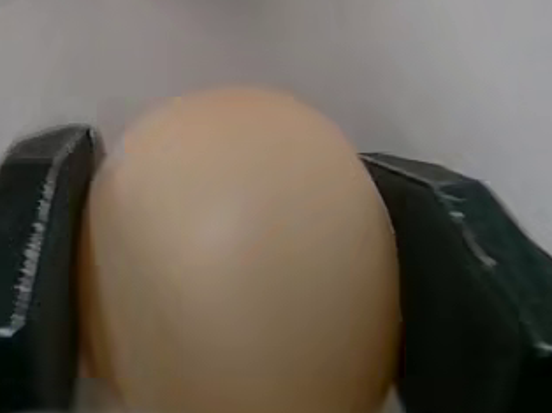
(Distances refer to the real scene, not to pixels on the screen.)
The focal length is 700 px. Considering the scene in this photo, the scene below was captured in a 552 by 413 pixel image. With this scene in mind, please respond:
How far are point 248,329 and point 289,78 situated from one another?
50mm

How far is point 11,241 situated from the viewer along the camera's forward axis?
0.215ft

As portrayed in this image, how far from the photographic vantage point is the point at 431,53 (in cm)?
11.9

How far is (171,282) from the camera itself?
0.239 ft

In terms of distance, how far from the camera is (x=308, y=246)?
7.6 centimetres

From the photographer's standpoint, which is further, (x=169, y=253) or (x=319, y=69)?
(x=319, y=69)

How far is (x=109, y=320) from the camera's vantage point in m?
0.076

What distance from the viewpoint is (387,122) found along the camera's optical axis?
115 mm

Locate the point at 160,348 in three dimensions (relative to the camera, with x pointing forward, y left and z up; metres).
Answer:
(0.074, 0.012, -0.015)

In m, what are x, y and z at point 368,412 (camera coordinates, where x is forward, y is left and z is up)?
(0.081, -0.010, -0.022)

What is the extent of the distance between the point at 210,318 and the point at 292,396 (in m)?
0.012

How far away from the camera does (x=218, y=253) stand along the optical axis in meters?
0.073

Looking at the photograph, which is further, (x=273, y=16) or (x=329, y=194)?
(x=273, y=16)

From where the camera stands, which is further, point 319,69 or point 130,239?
point 319,69

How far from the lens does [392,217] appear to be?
0.089m

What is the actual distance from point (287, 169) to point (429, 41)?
54mm

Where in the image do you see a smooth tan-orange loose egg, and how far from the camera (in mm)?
(236, 246), 73 mm

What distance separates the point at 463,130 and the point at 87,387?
0.074 m
